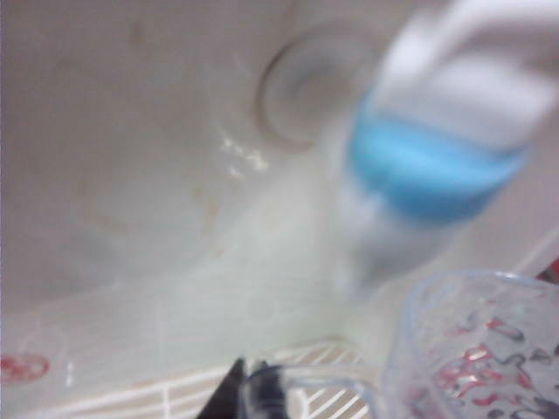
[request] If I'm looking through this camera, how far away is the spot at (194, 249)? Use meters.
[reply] 0.131m.
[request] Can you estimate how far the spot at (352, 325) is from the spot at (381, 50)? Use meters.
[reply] 0.165m.
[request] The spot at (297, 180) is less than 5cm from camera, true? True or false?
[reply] False.
